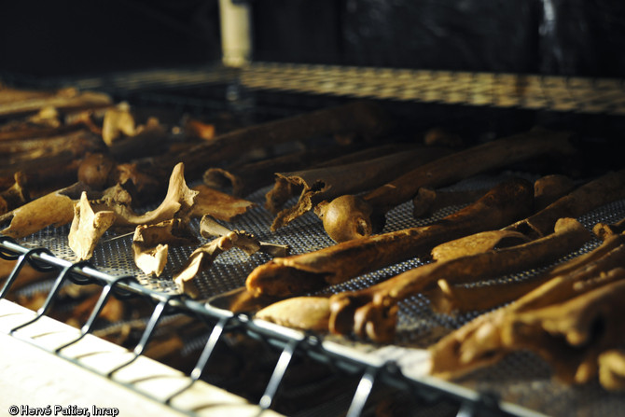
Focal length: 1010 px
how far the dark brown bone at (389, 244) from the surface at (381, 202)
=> 127 millimetres
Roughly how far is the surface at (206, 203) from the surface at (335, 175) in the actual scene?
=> 141 millimetres
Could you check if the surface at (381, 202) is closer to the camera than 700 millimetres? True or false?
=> false
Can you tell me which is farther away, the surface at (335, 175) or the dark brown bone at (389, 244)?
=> the surface at (335, 175)
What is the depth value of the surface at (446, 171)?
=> 1037 millimetres
